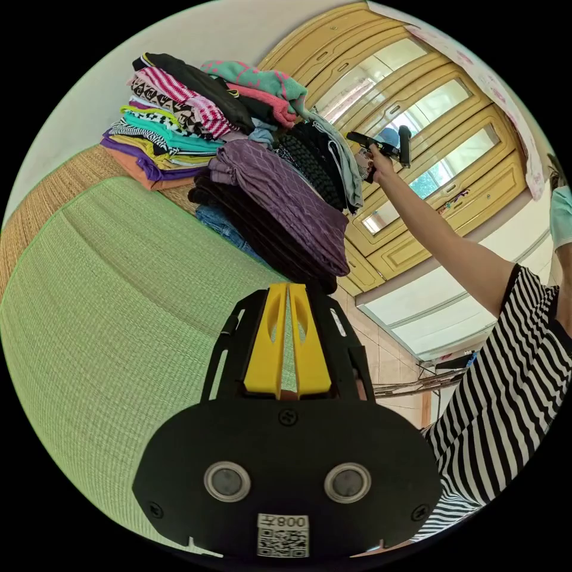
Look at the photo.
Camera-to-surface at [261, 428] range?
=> From the viewpoint of this photo, the surface at [261, 428] is 45 mm away.
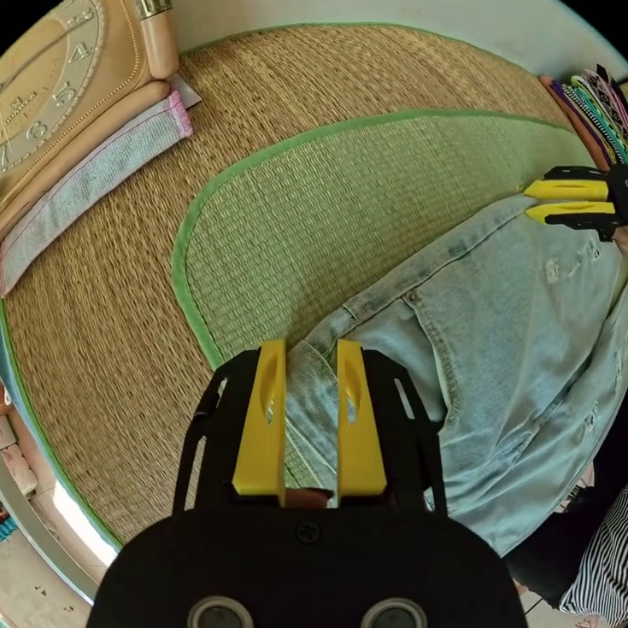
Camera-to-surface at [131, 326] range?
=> From the viewpoint of this photo, the surface at [131, 326] is 219 mm away.
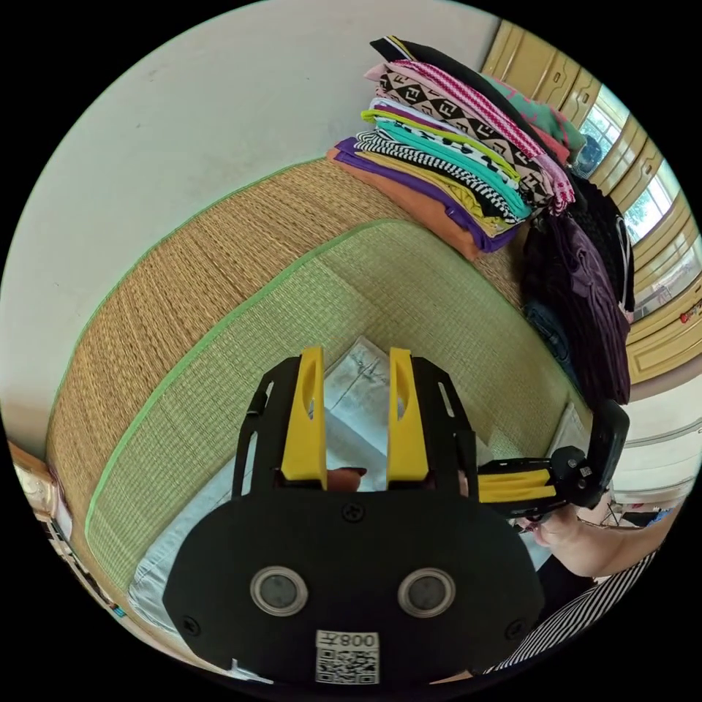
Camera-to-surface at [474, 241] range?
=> From the viewpoint of this photo, the surface at [474, 241] is 283 mm away.
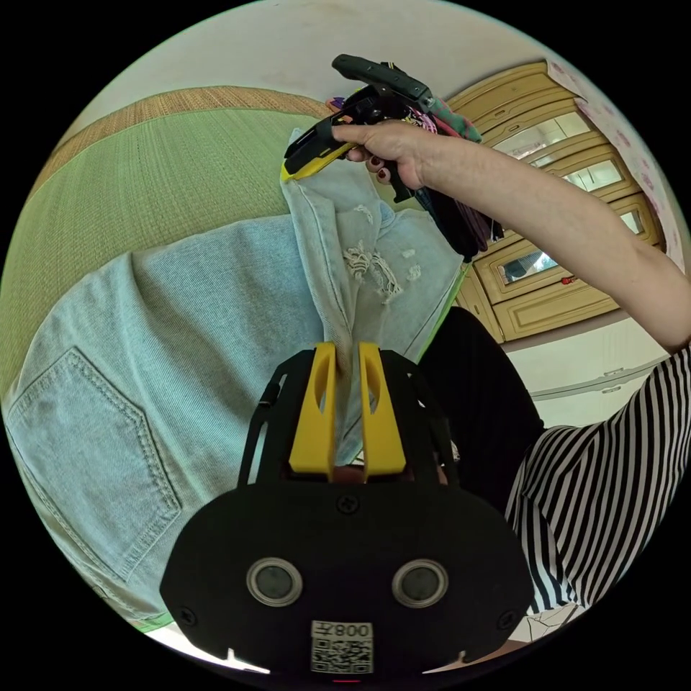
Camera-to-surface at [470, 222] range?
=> From the viewpoint of this photo, the surface at [470, 222] is 645 mm away.
